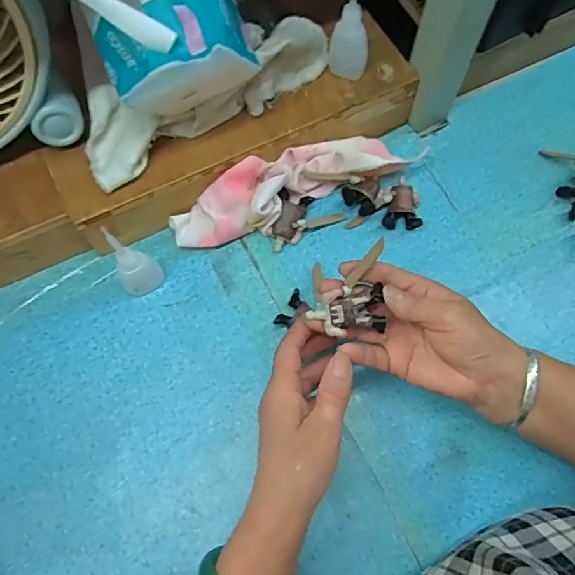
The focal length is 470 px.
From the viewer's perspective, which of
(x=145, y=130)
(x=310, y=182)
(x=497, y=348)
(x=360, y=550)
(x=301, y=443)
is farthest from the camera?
(x=310, y=182)

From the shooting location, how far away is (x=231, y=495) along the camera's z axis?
38.9 cm

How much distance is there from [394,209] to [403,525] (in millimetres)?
289

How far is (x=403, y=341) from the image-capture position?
14.50 inches

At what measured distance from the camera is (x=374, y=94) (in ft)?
1.52

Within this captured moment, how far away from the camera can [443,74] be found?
457mm

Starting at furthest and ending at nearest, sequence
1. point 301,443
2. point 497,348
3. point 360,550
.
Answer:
1. point 360,550
2. point 497,348
3. point 301,443

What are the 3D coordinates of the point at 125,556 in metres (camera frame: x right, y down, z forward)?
(-0.127, 0.217, 0.376)

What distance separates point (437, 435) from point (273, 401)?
6.78 inches

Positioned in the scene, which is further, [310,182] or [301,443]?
[310,182]

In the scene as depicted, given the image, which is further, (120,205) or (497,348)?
(120,205)

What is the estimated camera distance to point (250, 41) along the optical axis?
0.41m

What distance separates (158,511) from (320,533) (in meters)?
0.13

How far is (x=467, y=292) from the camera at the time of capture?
0.45m

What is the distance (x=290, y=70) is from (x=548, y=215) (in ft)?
0.98

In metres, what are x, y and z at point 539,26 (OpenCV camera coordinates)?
(0.250, -0.255, 0.469)

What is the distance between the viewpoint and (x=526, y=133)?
520 millimetres

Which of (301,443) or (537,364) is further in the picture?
(537,364)

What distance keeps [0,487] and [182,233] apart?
0.861 ft

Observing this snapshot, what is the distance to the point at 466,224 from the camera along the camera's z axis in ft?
1.57

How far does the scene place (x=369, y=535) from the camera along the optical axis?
1.234ft

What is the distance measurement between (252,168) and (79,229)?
16.1 centimetres

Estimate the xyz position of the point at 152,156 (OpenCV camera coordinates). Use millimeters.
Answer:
(-117, -114, 439)
